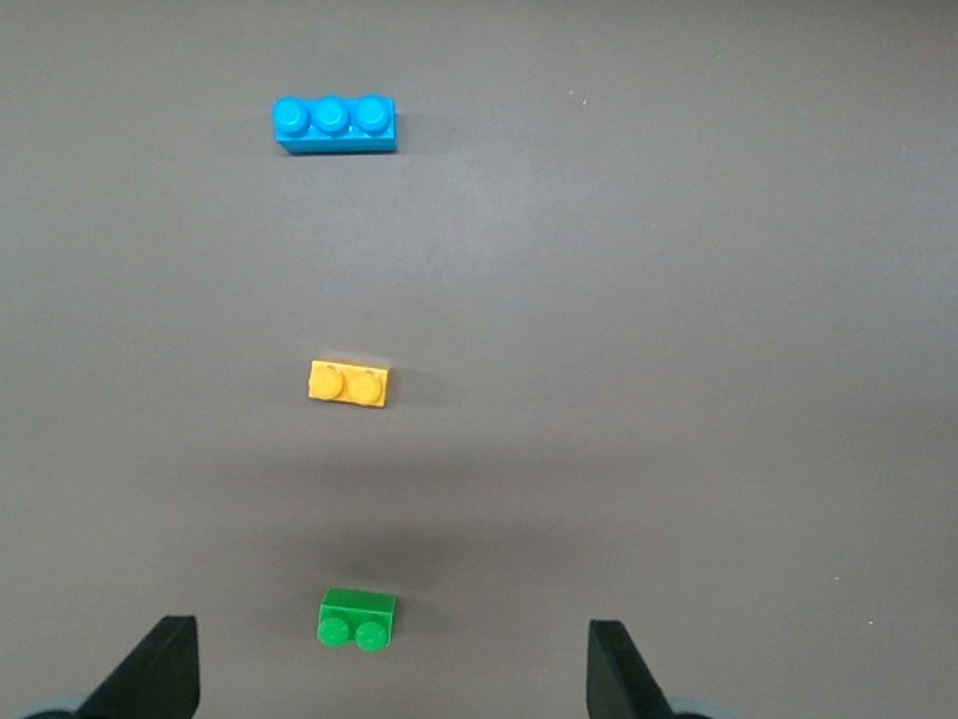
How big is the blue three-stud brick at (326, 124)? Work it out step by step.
Physical size ≈ 9.3 cm
Edges: (275, 127), (394, 122)
Size in the image = sqrt((394 - 275)^2 + (127 - 122)^2) = 119 px
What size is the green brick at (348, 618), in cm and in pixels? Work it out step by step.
Physical size ≈ 6.2 cm
Edges: (319, 615), (391, 624)
Size in the image = sqrt((391 - 319)^2 + (624 - 615)^2) = 73 px
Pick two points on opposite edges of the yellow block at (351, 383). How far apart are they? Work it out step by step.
Physical size ≈ 6.2 cm
Edges: (309, 378), (385, 388)
Size in the image = sqrt((385 - 309)^2 + (388 - 378)^2) = 77 px
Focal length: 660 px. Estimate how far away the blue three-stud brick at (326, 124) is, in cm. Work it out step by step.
Depth = focal length * physical size / size in the image = 660 * 9.3 / 119 = 51.6 cm
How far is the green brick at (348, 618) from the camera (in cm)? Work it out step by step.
Depth = focal length * physical size / size in the image = 660 * 6.2 / 73 = 56.1 cm
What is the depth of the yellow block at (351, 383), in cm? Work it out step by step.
Depth = focal length * physical size / size in the image = 660 * 6.2 / 77 = 53.1 cm
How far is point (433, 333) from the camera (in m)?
0.574
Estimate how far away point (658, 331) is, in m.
0.572
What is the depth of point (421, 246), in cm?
56.6
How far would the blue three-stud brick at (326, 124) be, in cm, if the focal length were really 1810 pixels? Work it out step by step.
Depth = focal length * physical size / size in the image = 1810 * 9.3 / 119 = 141.5 cm
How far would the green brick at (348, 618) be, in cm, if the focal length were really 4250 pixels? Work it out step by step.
Depth = focal length * physical size / size in the image = 4250 * 6.2 / 73 = 361.0 cm
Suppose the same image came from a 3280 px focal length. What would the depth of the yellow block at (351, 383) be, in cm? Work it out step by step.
Depth = focal length * physical size / size in the image = 3280 * 6.2 / 77 = 264.1 cm
